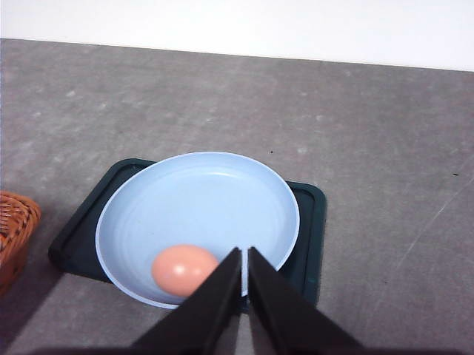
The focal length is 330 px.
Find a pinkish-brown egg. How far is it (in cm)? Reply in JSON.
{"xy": [182, 268], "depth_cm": 27.9}
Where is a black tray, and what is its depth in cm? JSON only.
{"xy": [81, 229], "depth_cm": 36.3}
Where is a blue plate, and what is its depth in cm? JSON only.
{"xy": [199, 199], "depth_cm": 38.3}
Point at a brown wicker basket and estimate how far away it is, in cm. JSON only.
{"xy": [12, 221], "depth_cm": 31.9}
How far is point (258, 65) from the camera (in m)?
0.645
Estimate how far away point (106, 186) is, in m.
0.404
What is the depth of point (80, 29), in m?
0.727
